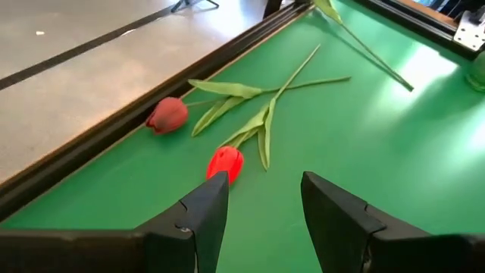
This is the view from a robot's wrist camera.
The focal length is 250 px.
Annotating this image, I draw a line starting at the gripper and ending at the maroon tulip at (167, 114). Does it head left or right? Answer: Left.
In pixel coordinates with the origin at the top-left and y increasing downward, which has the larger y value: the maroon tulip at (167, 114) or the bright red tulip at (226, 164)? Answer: The bright red tulip.
